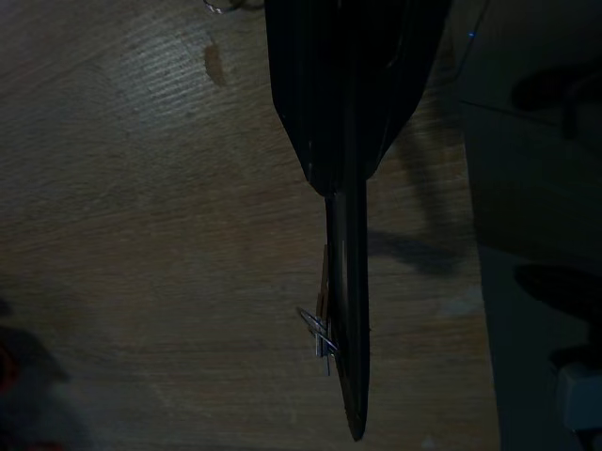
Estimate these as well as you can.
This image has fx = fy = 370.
[INFO] the spot at pixel 475,437/the spot at pixel 415,206 farther from lens: the spot at pixel 475,437
[INFO] the spot at pixel 147,88/the spot at pixel 439,353 farther from lens: the spot at pixel 439,353
[INFO] point-to-point distance the spot at pixel 439,353–the spot at pixel 147,88: 21.5 cm
